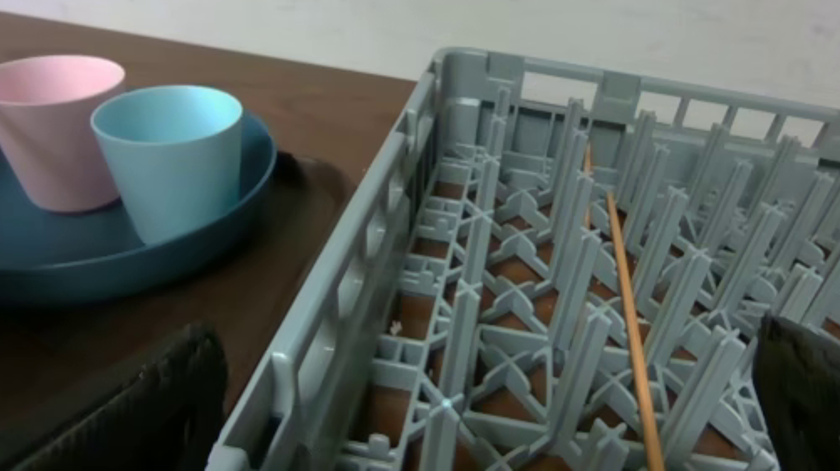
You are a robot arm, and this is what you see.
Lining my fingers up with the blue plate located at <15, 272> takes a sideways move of 21.2 cm to the left.
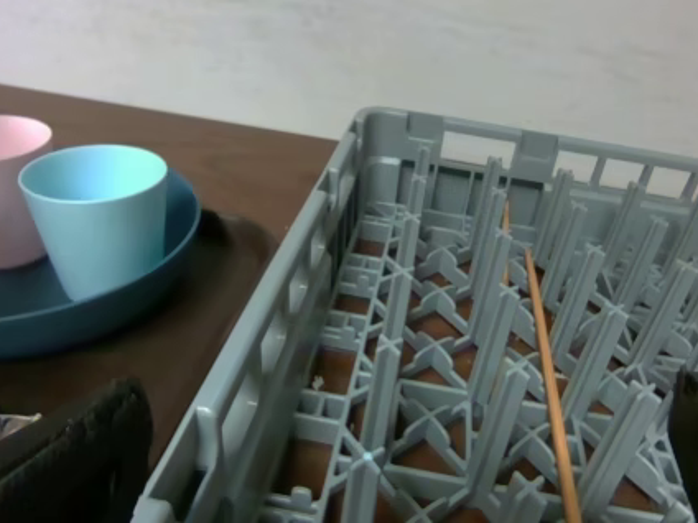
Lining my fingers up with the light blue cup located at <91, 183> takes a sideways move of 19.5 cm to the left.
